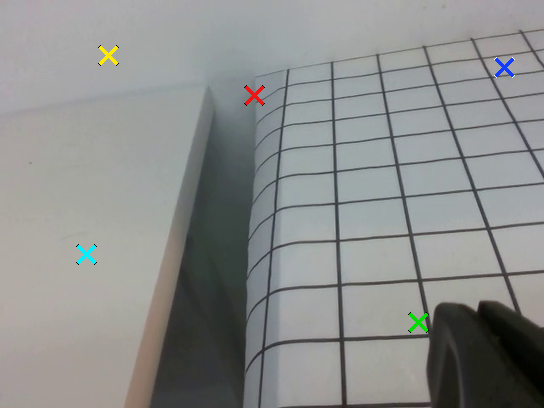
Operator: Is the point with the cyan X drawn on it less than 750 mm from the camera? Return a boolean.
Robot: true
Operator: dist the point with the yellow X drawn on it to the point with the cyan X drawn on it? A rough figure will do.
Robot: As the crow flies, the point with the yellow X drawn on it to the point with the cyan X drawn on it is 258 mm.
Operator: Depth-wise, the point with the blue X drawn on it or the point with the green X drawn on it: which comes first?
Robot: Looking at the point with the blue X drawn on it and the point with the green X drawn on it, what sits nearer the lens is the point with the green X drawn on it.
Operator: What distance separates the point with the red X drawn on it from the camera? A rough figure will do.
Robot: In this image, the depth of the point with the red X drawn on it is roughly 611 mm.
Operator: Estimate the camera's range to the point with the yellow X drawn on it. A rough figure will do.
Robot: From where the picture was taken, the point with the yellow X drawn on it is about 576 mm away.
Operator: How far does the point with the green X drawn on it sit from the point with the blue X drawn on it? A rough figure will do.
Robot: The straight-line distance between the point with the blue X drawn on it and the point with the green X drawn on it is 322 mm.
